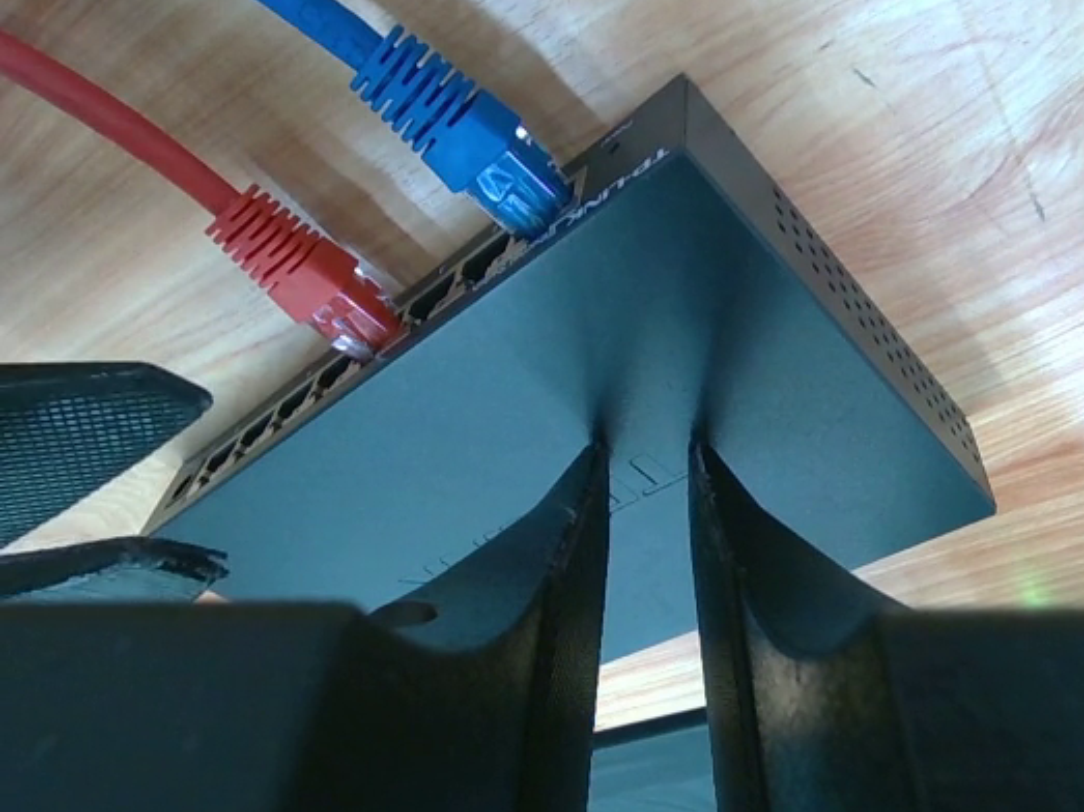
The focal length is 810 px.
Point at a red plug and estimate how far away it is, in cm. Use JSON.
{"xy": [311, 276], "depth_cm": 13.3}
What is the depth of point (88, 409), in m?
0.11
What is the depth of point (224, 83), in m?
0.13
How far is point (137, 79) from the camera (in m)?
0.13
